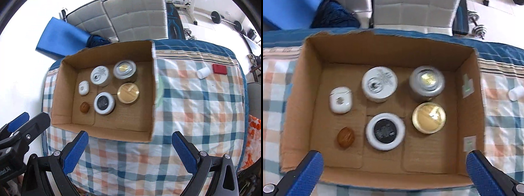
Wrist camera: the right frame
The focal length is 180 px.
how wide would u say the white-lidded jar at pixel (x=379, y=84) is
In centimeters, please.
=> 7.4cm
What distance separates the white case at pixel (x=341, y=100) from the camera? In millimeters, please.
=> 346mm
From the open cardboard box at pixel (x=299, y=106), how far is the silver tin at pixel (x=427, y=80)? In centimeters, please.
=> 24.8cm
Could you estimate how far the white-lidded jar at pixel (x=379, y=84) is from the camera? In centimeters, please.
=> 34.5cm
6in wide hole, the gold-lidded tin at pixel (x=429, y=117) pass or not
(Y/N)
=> Y
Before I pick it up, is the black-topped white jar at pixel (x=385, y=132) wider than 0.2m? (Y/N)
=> N
